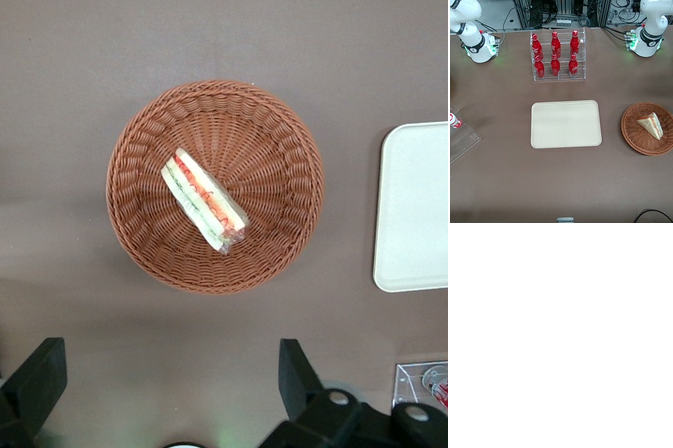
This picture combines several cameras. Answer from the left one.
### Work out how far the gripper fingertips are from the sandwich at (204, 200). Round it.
30 cm

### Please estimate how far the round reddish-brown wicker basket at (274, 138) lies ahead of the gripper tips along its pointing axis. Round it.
37 cm

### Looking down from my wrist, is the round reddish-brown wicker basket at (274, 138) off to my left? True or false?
False

